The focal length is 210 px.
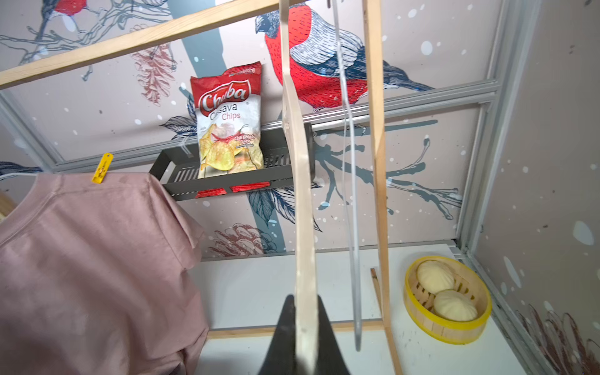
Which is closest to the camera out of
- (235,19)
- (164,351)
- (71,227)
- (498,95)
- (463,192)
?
(235,19)

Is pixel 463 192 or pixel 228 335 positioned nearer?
pixel 228 335

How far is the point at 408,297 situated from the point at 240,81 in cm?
60.1

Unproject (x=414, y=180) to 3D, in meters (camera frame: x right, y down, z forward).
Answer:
(0.333, -0.014, 0.618)

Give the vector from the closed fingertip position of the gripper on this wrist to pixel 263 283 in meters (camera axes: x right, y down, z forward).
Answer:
(-0.117, 0.235, 0.560)

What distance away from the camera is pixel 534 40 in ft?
1.213

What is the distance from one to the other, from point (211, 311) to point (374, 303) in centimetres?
46.1

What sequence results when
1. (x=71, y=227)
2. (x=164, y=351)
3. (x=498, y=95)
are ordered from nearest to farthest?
1. (x=71, y=227)
2. (x=498, y=95)
3. (x=164, y=351)

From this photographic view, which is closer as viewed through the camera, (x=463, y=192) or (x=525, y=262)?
(x=525, y=262)

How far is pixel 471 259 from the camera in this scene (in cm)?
62.0

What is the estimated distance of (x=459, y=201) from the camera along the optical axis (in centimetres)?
63.0

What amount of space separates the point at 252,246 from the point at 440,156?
0.668 m

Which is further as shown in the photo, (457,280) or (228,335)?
(228,335)

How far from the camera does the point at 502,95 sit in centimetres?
43.4

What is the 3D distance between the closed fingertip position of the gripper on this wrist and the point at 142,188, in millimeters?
474

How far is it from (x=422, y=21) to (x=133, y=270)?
77.2cm

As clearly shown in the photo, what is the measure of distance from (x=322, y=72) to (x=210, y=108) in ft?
0.903

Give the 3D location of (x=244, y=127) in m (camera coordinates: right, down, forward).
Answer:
(-0.122, -0.118, 0.458)

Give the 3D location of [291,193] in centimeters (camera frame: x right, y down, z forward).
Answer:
(-3.1, 2.5, 67.9)

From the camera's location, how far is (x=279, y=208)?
710 mm

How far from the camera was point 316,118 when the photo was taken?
48.5 centimetres

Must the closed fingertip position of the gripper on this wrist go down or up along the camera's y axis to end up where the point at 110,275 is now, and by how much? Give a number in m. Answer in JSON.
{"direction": "down", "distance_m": 0.116}

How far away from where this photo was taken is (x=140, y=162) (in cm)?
65.1

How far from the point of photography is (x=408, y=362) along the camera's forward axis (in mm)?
429

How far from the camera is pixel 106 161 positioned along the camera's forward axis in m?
0.389

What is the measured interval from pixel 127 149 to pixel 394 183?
0.774m

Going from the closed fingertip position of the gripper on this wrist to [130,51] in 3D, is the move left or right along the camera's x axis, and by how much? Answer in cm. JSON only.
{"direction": "left", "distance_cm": 18.3}
